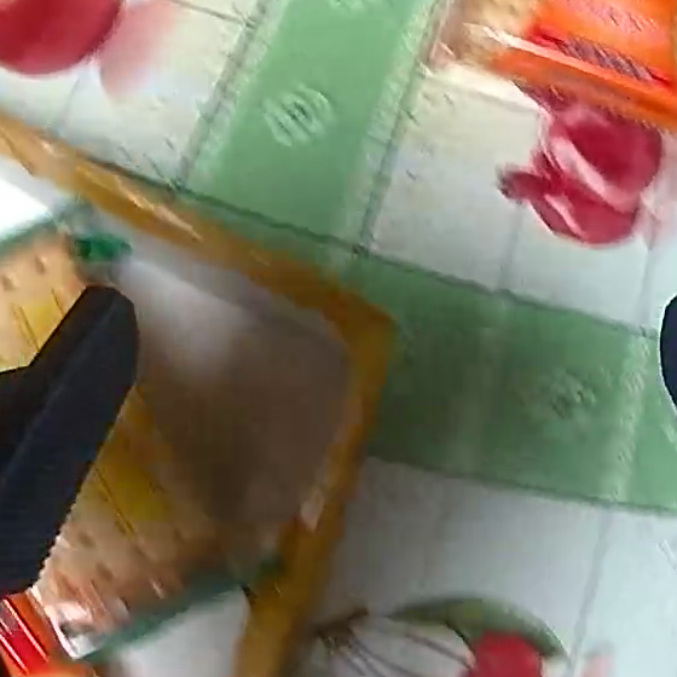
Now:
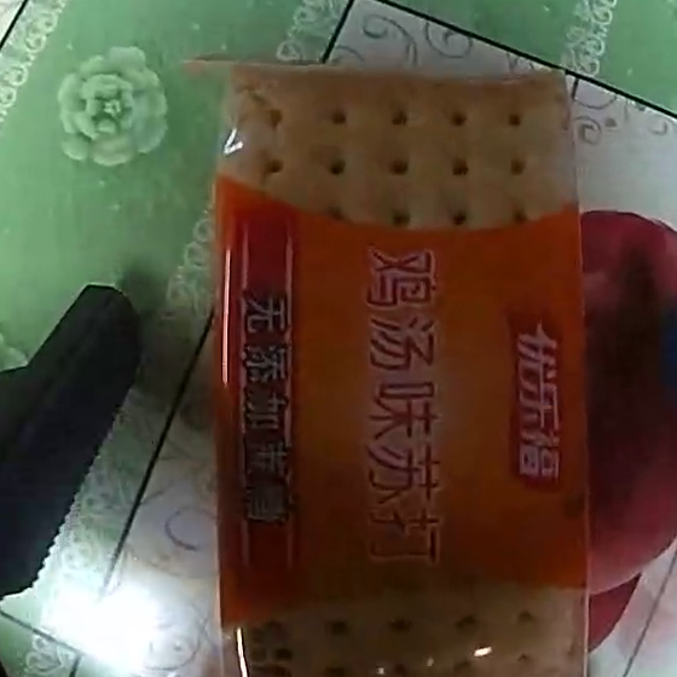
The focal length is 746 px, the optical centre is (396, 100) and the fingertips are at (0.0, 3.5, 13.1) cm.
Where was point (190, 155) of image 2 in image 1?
[394, 6]
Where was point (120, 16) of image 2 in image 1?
out of view
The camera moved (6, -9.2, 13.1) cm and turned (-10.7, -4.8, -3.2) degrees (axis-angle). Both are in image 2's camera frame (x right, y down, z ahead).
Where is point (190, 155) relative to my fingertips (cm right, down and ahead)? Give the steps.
Same point in image 1: (394, 6)
Lens distortion: small
Corrected for the turn = (394, 6) rotated by (10.7, 4.8, 3.2) degrees = (468, -139)
Disparity in y = -139 - 155 = -294 px
Pixels from centre = -139 - 100 = -239 px
Depth = (focal length * move down - pixels from centre * move ahead) / disparity = (746 * (-9.2) - (-239) * 13.1) / (-294) = (-6863.2 - (-3130.9)) / (-294) = -3732.3 / (-294) = 12.7 cm
Right of the camera = (x - centre x) * depth / focal length = (190 - 396) * 12.7 / 746 = -3.5 cm
Down from the camera = (y - centre y) * depth / focal length = (155 - 100) * 12.7 / 746 = 0.9 cm
Offset = (right, down, depth) - fingertips = (-3.5, 0.9, 12.7) - (0.0, 3.5, 13.1) = (-3.5, -2.6, -0.4) cm
If I closed now, would that point be between the fingertips? no
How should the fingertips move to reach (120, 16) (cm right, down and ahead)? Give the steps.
Same point in image 1: out of view, so can't triangulate
Estimated depth ≈ 13.3 cm
Right of the camera ≈ -5.2 cm
Down from the camera ≈ -1.6 cm
Offset = (right, down, depth) - fingertips = (-5.2, -1.6, 13.3) - (0.0, 3.5, 13.1) = (-5.2, -5.1, 0.2) cm
If I closed now, would that point be between the fingertips? no
